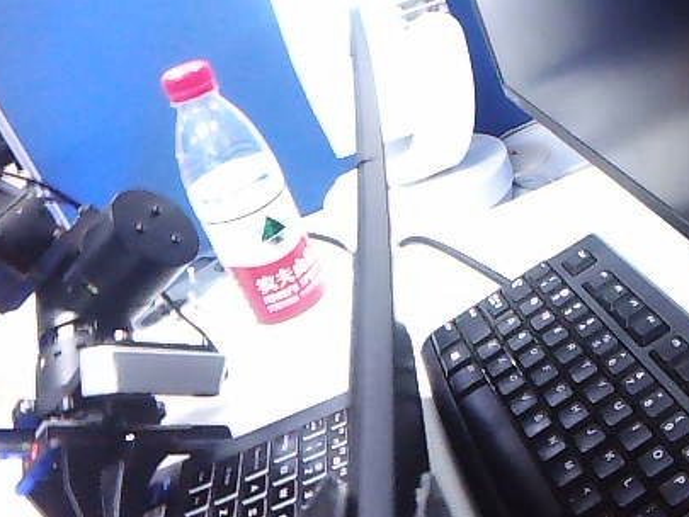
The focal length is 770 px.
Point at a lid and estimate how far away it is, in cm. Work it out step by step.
Location: (187, 80)
Endpoints: (163, 89), (213, 71)
Size in pixels = √((213 − 163)² + (89 − 71)²) = 53 px
Real size ≈ 3.3 cm
Depth = focal length × real size ÷ size in pixels = 770 × 3.3 ÷ 53 = 47.9 cm
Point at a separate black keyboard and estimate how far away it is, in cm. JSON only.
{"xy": [637, 466], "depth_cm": 35.1}
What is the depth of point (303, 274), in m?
0.554
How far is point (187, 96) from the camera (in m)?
0.498
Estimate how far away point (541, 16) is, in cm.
38.5
